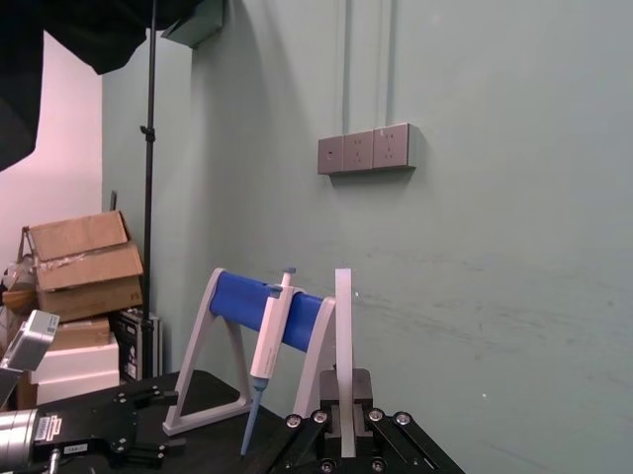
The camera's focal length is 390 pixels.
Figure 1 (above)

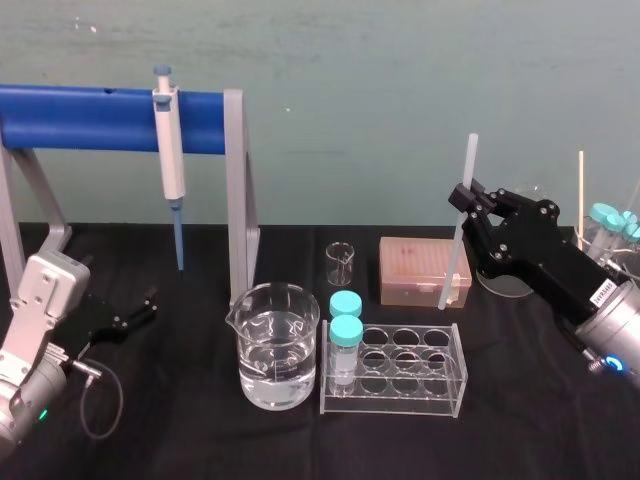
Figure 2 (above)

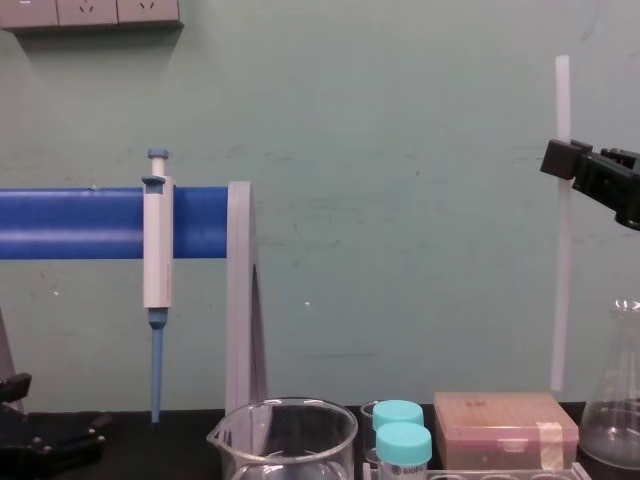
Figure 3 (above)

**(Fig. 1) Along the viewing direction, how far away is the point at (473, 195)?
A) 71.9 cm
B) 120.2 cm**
A)

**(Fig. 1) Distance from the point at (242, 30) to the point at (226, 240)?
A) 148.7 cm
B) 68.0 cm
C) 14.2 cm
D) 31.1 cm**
B)

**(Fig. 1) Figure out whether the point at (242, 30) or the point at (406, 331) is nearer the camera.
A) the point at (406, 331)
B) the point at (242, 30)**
A)

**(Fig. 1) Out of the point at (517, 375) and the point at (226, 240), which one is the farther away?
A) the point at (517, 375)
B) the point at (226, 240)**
B)

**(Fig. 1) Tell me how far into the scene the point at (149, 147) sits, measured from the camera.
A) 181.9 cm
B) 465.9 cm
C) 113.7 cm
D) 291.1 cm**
C)

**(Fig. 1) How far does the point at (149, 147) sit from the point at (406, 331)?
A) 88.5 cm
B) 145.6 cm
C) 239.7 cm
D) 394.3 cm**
A)

